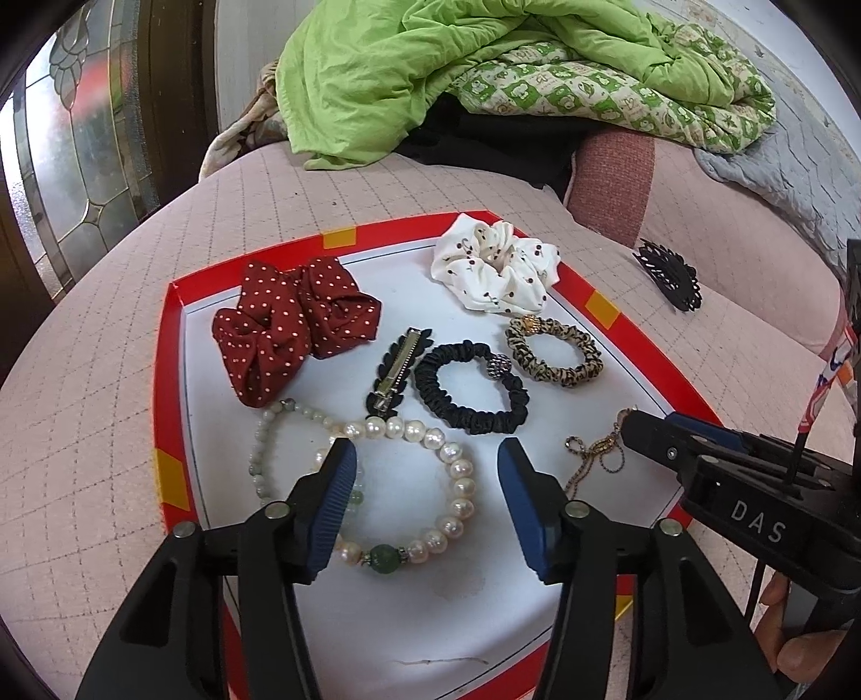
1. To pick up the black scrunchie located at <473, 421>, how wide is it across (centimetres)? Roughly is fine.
About 6 centimeters, judging by the image.
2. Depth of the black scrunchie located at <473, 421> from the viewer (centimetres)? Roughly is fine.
That's 15 centimeters.
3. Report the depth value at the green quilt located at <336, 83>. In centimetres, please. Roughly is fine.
It's roughly 29 centimeters from the lens.
